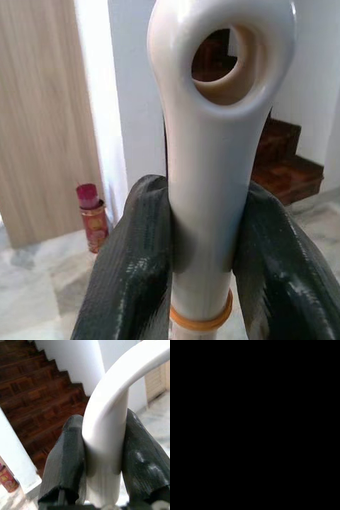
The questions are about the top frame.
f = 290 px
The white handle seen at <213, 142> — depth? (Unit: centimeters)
It's about 6.1cm away.
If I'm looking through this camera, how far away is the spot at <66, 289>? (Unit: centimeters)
Estimated at 103.7cm.
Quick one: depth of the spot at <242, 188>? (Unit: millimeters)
Its depth is about 69mm.
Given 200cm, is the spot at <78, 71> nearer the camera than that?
yep
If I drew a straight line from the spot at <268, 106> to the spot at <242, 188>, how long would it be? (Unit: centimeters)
About 2.0cm.
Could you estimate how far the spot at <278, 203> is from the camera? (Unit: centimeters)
I'd say 7.0cm.
